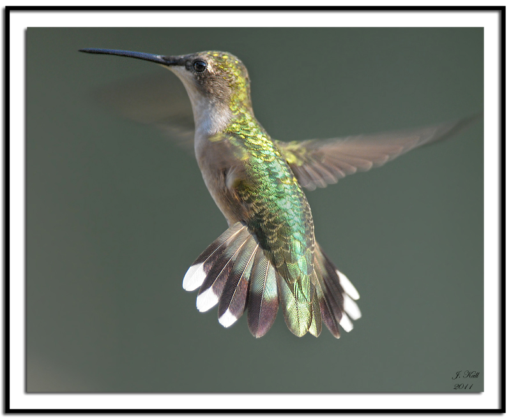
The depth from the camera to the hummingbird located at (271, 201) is 0.172 meters.
